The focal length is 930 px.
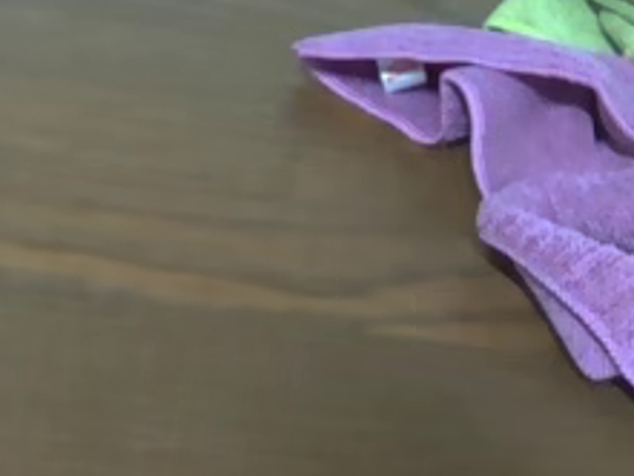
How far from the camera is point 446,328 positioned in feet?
1.104

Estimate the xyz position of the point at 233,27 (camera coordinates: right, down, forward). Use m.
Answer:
(-0.042, -0.105, 0.475)

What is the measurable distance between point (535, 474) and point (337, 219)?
0.131m

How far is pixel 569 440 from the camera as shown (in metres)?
0.306

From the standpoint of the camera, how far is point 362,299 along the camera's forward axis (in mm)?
340

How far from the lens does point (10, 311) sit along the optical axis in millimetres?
305

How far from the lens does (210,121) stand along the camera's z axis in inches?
16.13

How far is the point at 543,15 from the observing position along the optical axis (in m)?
0.508

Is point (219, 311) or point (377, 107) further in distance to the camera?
point (377, 107)

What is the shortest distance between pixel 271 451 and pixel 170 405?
0.035 meters

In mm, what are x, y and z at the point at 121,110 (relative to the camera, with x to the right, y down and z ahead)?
(-84, -54, 403)

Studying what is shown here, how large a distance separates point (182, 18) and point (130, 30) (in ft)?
0.099

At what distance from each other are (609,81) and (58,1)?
0.863 feet

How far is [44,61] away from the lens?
16.61 inches

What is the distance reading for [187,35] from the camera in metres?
0.462

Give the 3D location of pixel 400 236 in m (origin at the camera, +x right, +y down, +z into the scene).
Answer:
(0.033, 0.000, 0.372)

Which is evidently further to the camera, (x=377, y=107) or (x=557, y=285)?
(x=377, y=107)

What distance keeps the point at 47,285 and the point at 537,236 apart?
171 mm

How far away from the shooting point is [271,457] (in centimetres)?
27.9

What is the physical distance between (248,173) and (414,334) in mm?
103

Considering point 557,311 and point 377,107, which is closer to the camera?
point 557,311
